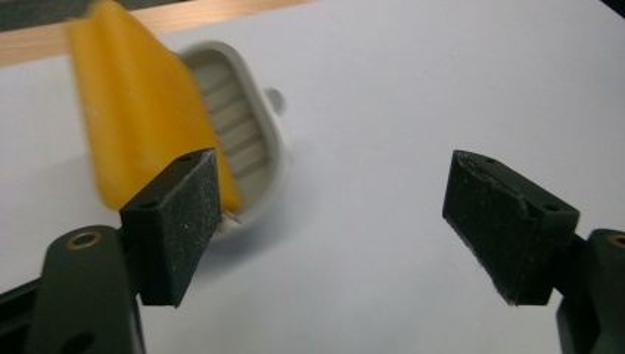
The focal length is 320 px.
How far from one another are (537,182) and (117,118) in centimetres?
31.0

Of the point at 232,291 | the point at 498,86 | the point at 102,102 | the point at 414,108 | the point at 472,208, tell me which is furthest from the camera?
the point at 498,86

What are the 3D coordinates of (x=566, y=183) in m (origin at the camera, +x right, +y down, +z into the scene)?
(0.224, 0.006, 0.279)

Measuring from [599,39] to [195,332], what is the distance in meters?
0.544

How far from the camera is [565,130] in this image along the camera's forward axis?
311 millimetres

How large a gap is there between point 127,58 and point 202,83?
0.249 ft

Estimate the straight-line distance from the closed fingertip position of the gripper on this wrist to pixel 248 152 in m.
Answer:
0.096

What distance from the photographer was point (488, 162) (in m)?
0.094

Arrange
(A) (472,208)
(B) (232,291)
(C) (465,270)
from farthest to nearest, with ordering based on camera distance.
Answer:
(C) (465,270)
(B) (232,291)
(A) (472,208)

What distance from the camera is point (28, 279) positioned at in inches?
6.90

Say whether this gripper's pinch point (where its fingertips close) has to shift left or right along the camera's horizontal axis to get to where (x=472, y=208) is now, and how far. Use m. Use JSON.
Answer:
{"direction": "right", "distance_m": 0.041}

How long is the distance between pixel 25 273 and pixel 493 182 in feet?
0.762

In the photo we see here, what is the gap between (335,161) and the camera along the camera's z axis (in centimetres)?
24.9

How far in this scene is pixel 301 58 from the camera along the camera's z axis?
29.4 cm

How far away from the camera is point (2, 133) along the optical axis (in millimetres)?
212

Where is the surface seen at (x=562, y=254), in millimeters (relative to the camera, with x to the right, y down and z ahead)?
(56, 17, 71)

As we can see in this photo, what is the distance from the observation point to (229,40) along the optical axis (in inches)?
11.32

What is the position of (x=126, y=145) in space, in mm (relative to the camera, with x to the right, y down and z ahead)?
(-73, -13, 125)

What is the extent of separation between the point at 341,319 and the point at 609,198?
0.268 m

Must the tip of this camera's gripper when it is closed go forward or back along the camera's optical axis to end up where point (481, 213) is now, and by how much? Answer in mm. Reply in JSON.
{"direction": "back", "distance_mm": 20}

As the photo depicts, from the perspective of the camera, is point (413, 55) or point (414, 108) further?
point (413, 55)

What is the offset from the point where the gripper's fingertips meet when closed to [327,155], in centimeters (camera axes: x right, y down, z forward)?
(0.7, -1.2, 14.2)

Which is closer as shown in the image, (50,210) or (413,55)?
(50,210)

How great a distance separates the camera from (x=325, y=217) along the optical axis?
225 mm

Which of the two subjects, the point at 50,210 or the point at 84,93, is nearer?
the point at 84,93

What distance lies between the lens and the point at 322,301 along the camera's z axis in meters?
0.198

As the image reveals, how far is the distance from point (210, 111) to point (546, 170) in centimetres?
28.6
